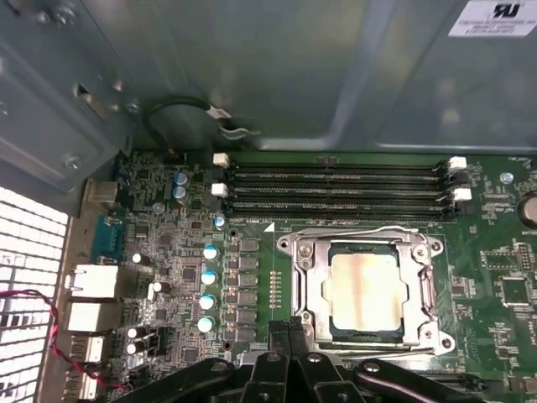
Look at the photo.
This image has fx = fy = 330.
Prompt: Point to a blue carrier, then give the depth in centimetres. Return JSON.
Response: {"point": null, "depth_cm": null}

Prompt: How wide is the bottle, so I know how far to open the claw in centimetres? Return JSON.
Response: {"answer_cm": null}

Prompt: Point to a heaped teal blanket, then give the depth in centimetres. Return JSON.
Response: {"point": null, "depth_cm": null}

